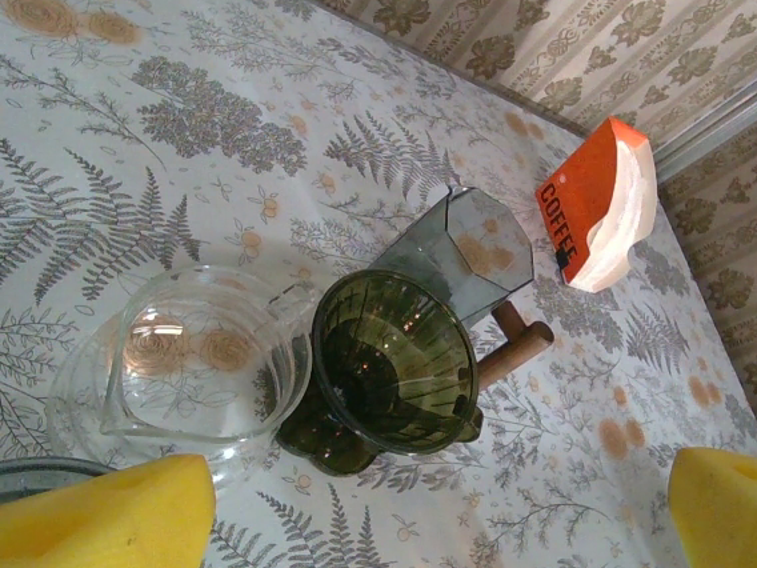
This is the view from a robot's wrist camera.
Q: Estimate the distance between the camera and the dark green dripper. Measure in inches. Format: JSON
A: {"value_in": 13.0}
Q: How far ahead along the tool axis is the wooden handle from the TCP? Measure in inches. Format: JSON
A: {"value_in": 9.1}
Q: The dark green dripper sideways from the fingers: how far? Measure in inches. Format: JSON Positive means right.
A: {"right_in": -1.0}
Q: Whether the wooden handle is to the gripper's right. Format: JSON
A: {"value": true}
